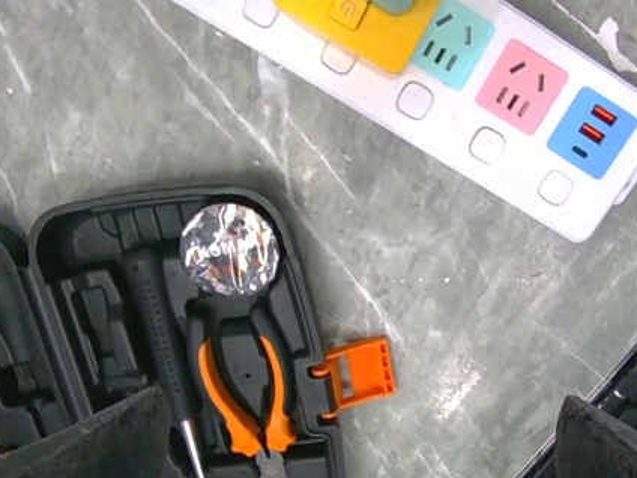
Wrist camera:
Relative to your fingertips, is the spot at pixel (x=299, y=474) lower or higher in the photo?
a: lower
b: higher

a: lower

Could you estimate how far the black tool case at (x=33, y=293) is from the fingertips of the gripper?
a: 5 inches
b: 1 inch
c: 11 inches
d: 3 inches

c: 11 inches

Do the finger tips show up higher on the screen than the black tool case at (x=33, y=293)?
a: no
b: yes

a: no

